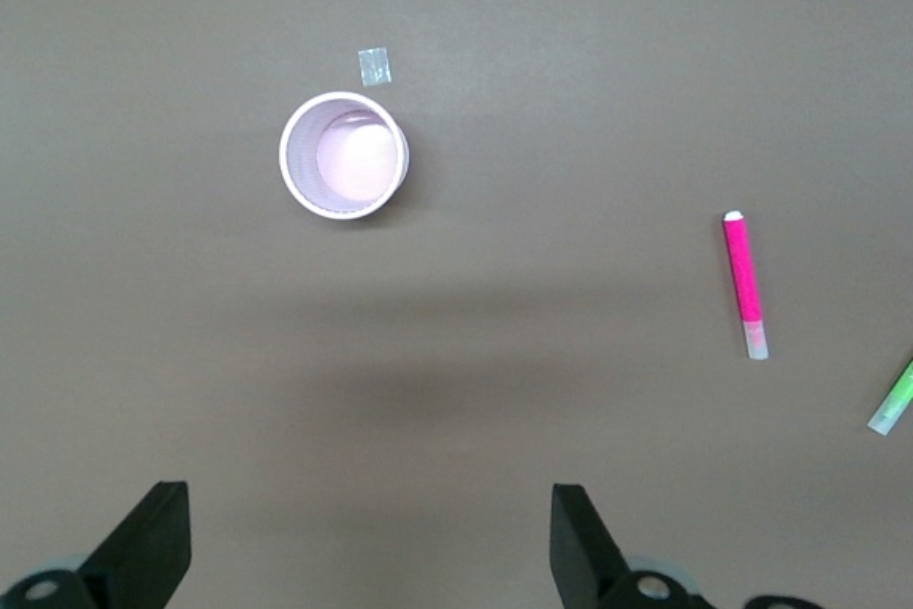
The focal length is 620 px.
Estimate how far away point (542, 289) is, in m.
0.541
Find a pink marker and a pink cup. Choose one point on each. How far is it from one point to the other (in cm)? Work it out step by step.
Pink marker: at (747, 284), depth ≈ 52.0 cm
Pink cup: at (344, 156), depth ≈ 52.8 cm
Gap across the image ≈ 36.1 cm
Depth gap = 52.8 - 52.0 = 0.8 cm
Distance = √(gap across the image² + depth gap²) = √(36.1² + 0.8²) = 36.1 cm
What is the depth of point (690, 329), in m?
0.539
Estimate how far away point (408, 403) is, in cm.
56.6
